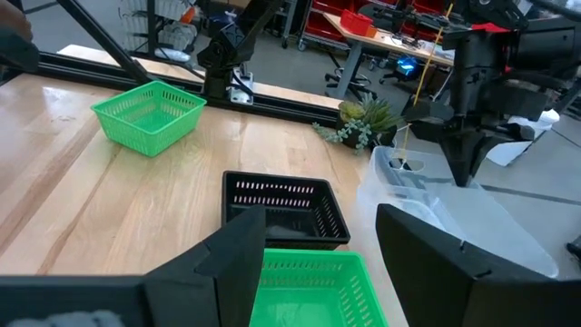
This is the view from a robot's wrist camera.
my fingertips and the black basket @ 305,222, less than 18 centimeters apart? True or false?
False
